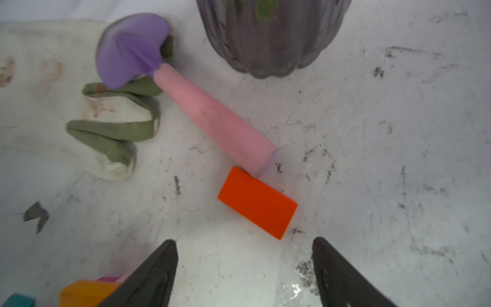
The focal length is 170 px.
Horizontal side of the orange block at <256, 204> where the fingertips appear: left
Direction to move the gripper sideways, toward the trowel handle: left.
Sliding the orange block at <256, 204> over to the trowel handle would move it in the image in this vertical direction: up.
